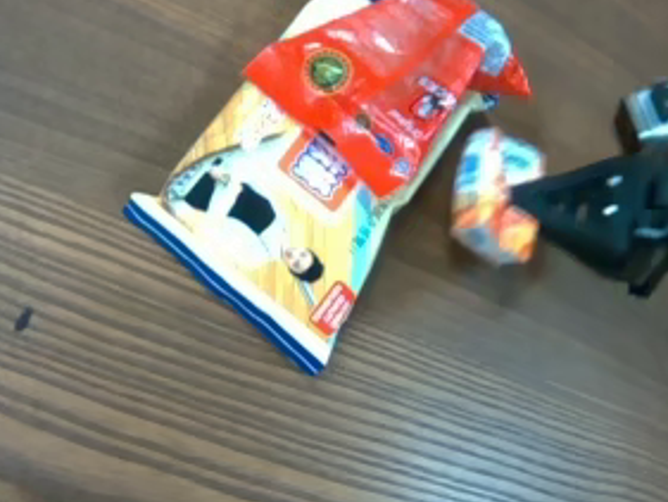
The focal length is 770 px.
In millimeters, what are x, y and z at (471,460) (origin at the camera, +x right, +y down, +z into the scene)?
(88, 134, 488)

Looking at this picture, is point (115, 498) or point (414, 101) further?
point (414, 101)

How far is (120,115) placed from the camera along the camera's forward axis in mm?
424

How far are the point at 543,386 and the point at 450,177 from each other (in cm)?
15.7

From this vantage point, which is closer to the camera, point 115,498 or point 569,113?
point 115,498

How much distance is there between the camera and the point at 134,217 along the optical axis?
406 millimetres

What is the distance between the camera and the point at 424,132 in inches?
16.94

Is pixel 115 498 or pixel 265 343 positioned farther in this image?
pixel 265 343

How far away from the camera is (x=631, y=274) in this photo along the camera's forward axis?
1.533ft

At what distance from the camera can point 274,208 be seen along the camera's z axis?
41.5 centimetres

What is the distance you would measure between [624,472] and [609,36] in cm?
33.8

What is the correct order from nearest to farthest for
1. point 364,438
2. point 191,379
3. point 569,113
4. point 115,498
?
point 115,498, point 191,379, point 364,438, point 569,113

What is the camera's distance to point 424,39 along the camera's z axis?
0.45 metres

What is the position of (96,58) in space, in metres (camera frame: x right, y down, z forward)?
(-0.129, -0.104, 0.423)

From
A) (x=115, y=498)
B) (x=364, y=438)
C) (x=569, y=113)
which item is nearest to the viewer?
(x=115, y=498)

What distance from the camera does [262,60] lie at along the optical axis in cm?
44.3

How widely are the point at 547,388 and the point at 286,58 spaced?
281mm

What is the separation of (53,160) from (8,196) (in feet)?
0.10

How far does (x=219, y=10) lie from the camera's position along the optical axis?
0.46 m

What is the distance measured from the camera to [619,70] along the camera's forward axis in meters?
0.62

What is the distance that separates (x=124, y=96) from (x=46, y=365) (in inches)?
5.92

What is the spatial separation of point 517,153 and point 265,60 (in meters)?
0.18

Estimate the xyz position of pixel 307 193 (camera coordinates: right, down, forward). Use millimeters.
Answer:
(-14, -31, 422)
